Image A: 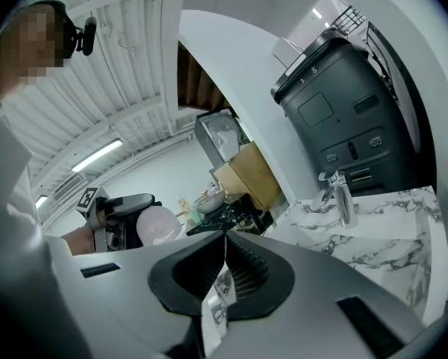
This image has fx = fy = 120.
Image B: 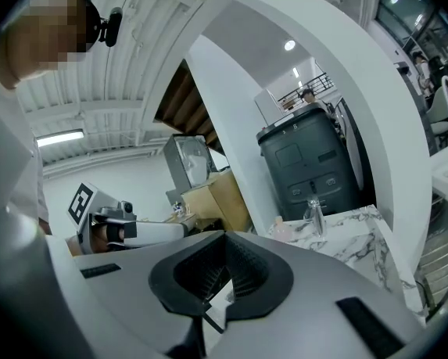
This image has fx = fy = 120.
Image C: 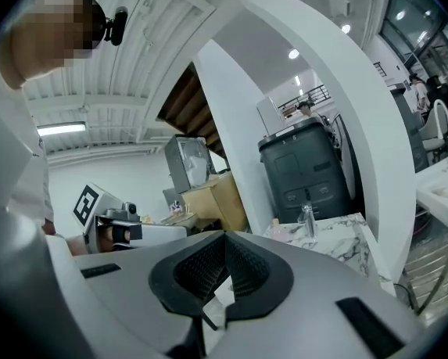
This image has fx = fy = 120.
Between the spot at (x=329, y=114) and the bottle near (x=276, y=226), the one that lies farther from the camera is the spot at (x=329, y=114).
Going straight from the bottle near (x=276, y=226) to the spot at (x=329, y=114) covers 5.76 m.
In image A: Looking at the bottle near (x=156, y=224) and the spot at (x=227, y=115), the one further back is the spot at (x=227, y=115).
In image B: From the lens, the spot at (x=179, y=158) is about 1.60 m away.
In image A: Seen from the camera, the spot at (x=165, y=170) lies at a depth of 3.16 m.
